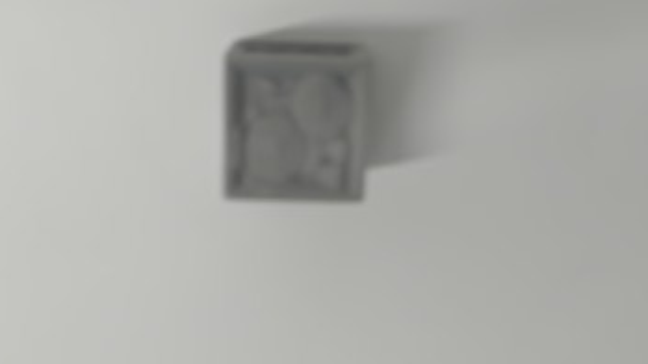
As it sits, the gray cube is 5.3 centimetres tall.
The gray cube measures 5.1 centimetres across.
